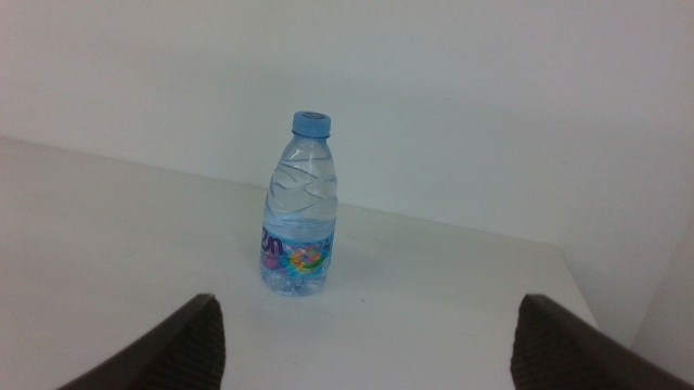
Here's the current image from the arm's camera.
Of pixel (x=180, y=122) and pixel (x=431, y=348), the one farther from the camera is pixel (x=180, y=122).
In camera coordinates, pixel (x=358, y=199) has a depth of 68.4 cm.
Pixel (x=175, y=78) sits 65.0 cm from the camera.
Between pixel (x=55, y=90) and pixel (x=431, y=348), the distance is 60.3 cm.
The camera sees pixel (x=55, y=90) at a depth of 67.7 cm.
